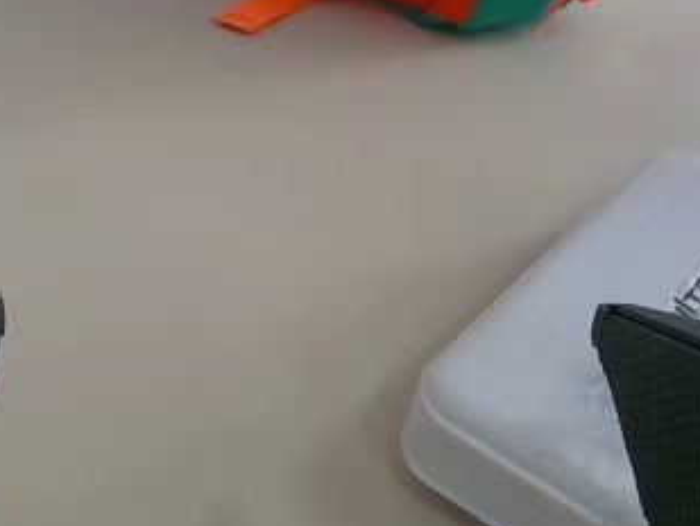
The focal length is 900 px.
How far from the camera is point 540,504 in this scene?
19.4 cm

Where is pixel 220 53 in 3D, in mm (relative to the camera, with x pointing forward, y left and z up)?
(412, 60, 98)

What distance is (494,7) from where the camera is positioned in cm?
45.2

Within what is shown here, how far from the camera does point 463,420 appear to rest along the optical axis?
0.664ft

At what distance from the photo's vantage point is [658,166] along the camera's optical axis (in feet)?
1.01

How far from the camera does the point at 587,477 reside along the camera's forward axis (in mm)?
191

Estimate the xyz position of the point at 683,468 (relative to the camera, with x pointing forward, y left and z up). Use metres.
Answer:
(0.088, -0.031, -0.020)

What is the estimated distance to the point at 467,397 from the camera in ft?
0.68

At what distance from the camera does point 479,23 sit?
0.46m

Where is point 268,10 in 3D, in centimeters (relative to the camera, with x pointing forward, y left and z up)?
(44.7, 4.1, 12.7)

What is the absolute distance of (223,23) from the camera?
0.43 meters

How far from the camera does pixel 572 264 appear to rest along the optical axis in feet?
0.85
